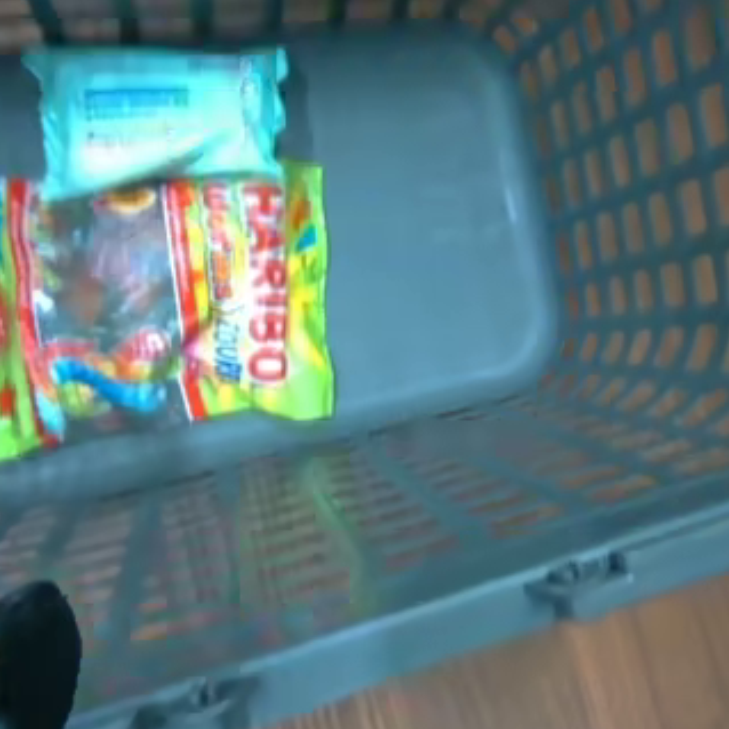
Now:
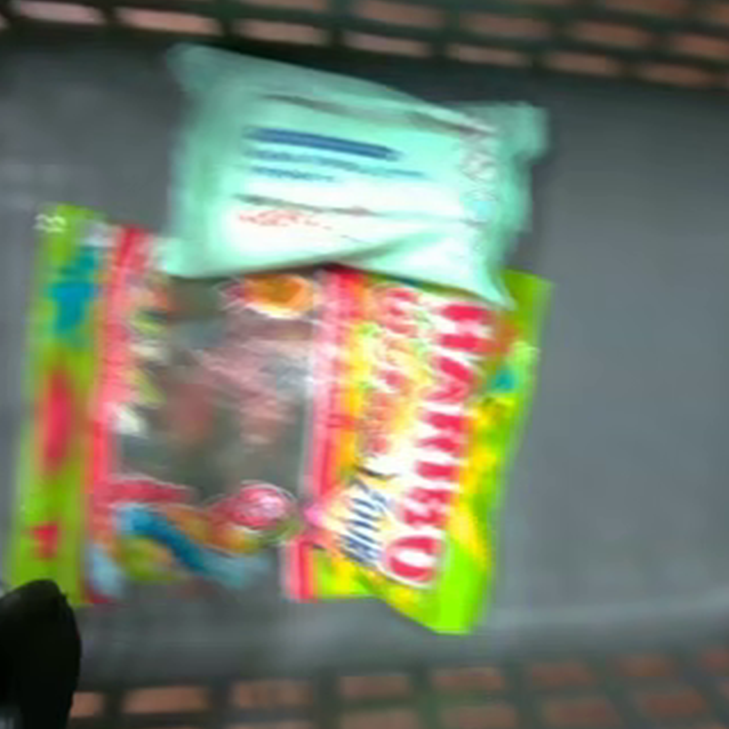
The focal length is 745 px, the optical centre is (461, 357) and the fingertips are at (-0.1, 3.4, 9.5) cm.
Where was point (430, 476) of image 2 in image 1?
[265, 304]
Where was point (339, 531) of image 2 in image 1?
[211, 356]
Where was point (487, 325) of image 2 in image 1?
[280, 196]
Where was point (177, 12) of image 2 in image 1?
[17, 25]
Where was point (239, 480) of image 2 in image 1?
[131, 329]
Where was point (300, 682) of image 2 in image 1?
[208, 479]
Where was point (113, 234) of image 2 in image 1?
[5, 182]
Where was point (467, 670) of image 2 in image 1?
[331, 448]
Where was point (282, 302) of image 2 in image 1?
[134, 205]
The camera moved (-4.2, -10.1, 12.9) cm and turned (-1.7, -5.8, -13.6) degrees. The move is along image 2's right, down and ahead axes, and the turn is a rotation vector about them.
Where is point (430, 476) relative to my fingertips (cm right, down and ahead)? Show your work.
Match in image 1: (265, 304)
Lens distortion: small
Corrected for the turn = (265, 304) rotated by (1.7, 5.8, 13.6) degrees = (363, 248)
Disparity in y = 248 − 476 = -228 px
Pixels from centre = 248 − 357 = -109 px
Depth = (focal length × move down − pixels from centre × move ahead) / disparity = (745 × (-10.1) − (-109) × 12.9) / (-228) = (-7524.5 − (-1406.1)) / (-228) = -6118.4 / (-228) = 26.8 cm
Right of the camera = (x − centre x) × depth / focal length = (430 − 461) × 26.8 / 745 = -1.1 cm
Down from the camera = (y − centre y) × depth / focal length = (476 − 357) × 26.8 / 745 = 4.3 cm
Offset = (right, down, depth) − fingertips = (-1.1, 4.3, 26.8) − (-0.1, 3.4, 9.5) = (-1.0, 0.9, 17.3) cm
Would the fingertips close on that exact spot? no
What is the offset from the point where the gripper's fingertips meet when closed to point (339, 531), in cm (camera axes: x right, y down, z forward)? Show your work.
Match in image 1: (211, 356)
Lens distortion: small
Corrected for the turn = (211, 356) rotated by (1.7, 5.8, 13.6) degrees = (301, 286)
Disparity in y = 286 − 531 = -245 px
Pixels from centre = 286 − 357 = -71 px
Depth = (focal length × move down − pixels from centre × move ahead) / disparity = (745 × (-10.1) − (-71) × 12.9) / (-245) = (-7524.5 − (-915.9)) / (-245) = -6608.6 / (-245) = 27.0 cm
Right of the camera = (x − centre x) × depth / focal length = (339 − 461) × 27.0 / 745 = -4.4 cm
Down from the camera = (y − centre y) × depth / focal length = (531 − 357) × 27.0 / 745 = 6.3 cm
Offset = (right, down, depth) − fingertips = (-4.4, 6.3, 27.0) − (-0.1, 3.4, 9.5) = (-4.3, 2.9, 17.5) cm
Would the fingertips close on that exact spot? no
